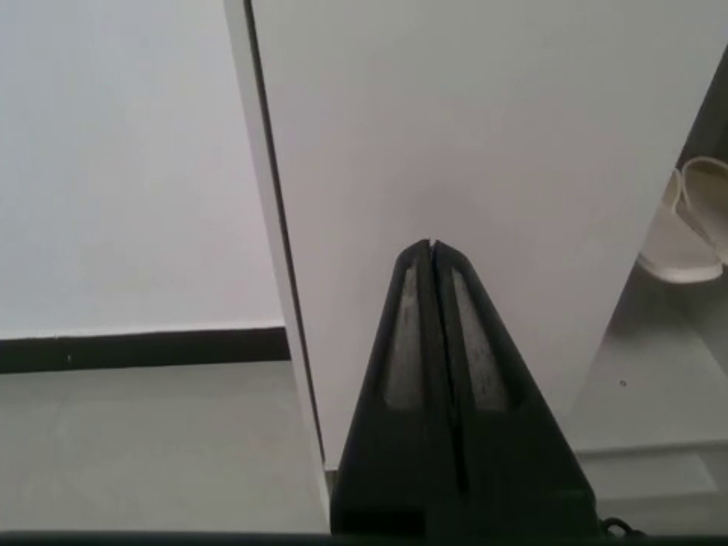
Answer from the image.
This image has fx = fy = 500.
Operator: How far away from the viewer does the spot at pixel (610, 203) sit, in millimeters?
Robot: The depth is 324 millimeters.
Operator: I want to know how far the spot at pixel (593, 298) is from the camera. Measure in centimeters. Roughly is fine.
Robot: I'd estimate 38 centimeters.
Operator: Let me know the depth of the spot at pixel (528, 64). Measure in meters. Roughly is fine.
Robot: 0.26 meters or so.
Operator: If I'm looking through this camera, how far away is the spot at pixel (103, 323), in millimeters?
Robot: Maybe 781 millimeters.
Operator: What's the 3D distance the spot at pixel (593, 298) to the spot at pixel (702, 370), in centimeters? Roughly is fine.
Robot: Just about 37 centimeters.
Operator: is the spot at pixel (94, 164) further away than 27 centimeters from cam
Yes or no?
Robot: yes
